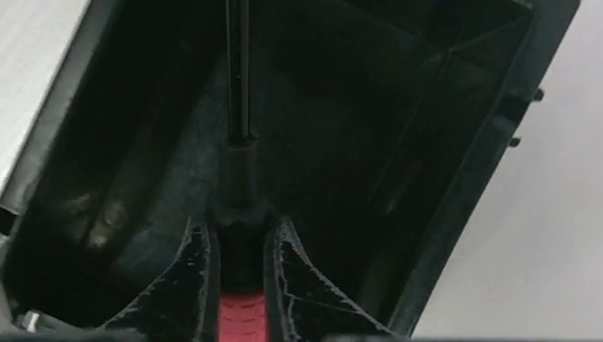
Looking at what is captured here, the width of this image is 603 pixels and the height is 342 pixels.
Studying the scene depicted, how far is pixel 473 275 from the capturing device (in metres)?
0.245

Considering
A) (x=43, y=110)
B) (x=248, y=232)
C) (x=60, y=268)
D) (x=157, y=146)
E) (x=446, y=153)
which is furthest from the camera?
(x=157, y=146)

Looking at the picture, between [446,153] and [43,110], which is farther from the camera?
[446,153]

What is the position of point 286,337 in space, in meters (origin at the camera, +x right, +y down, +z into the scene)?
(-0.002, 0.021, 0.074)

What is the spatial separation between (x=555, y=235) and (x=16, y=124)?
0.739 feet

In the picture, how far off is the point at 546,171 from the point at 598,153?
0.022 meters

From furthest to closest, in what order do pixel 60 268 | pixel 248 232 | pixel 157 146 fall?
1. pixel 157 146
2. pixel 60 268
3. pixel 248 232

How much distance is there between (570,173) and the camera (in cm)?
24.4

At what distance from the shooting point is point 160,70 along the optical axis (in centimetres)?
21.9

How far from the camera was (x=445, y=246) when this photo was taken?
162 mm

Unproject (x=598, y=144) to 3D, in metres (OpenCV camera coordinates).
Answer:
(0.119, -0.011, 0.243)

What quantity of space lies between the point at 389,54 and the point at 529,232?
0.305 ft

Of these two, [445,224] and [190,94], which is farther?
[190,94]

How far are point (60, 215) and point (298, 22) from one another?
0.380 ft

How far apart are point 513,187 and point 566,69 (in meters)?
0.051

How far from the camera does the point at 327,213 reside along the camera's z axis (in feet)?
0.774

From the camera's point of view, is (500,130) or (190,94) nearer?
(500,130)

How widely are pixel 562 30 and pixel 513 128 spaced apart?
2.9 centimetres

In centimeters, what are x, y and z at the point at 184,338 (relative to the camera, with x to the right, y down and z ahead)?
(-1.5, 2.1, 7.3)

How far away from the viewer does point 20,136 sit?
0.229 metres

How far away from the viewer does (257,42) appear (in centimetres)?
23.0

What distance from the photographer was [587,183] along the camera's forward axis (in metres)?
0.244

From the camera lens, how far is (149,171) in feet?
0.768
